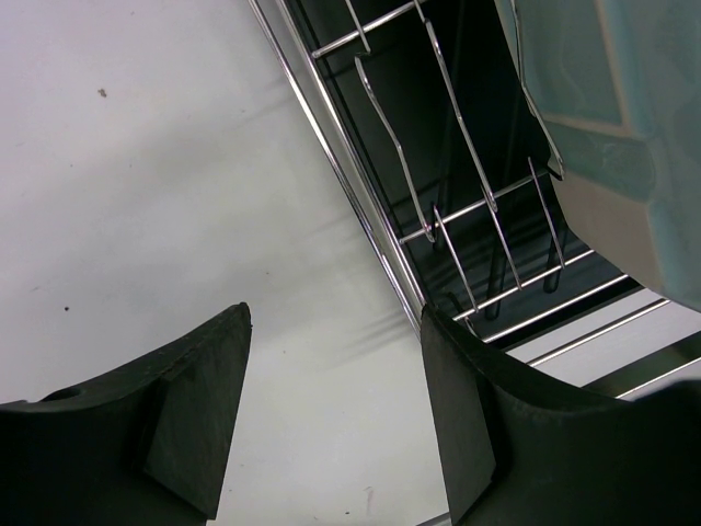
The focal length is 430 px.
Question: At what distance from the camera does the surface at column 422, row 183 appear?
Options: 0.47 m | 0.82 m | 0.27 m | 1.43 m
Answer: 0.27 m

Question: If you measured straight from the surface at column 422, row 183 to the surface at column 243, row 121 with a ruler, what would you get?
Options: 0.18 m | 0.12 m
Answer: 0.12 m

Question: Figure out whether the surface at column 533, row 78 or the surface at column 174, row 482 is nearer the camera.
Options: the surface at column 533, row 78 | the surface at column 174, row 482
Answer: the surface at column 174, row 482

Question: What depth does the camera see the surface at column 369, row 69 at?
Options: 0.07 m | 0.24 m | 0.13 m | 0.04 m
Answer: 0.24 m

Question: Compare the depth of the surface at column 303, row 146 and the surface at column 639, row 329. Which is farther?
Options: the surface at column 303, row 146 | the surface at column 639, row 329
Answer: the surface at column 639, row 329

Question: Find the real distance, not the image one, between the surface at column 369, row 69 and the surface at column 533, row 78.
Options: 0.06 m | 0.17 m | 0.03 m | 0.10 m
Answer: 0.10 m

